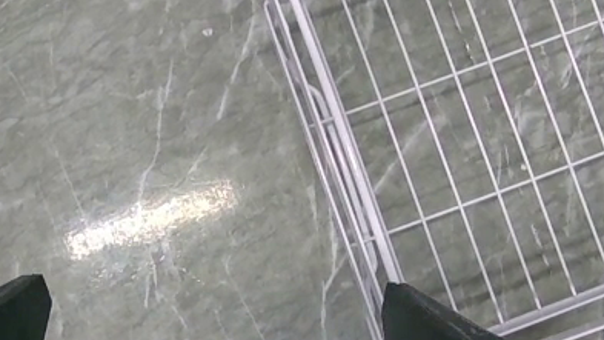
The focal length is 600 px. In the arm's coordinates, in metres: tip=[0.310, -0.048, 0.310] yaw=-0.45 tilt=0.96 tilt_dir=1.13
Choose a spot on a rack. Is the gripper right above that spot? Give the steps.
Rack: at (511, 91)
Where the gripper would land: (238, 279)
Gap right in the picture ≈ 0.203 m
Gap up in the picture ≈ 0.140 m
Picture right, in the arm's axes = (cos(yaw), sin(yaw)) = (cos(-0.45), sin(-0.45)) = (0.900, -0.435)
Picture up, in the arm's axes = (-sin(yaw), cos(yaw)) = (0.435, 0.900)
Move = gap right × picture right + gap up × picture up = 0.203 × (0.900, -0.435) + 0.140 × (0.435, 0.900) = (0.244, 0.038) m
Target = tip + move = (0.310, -0.048) + (0.244, 0.038) = (0.554, -0.010) m
Length of the move = √(0.244² + 0.038²) = 0.247 m
Lined up (within 0.02 m)? 0.247 ≥ 0.02, so no
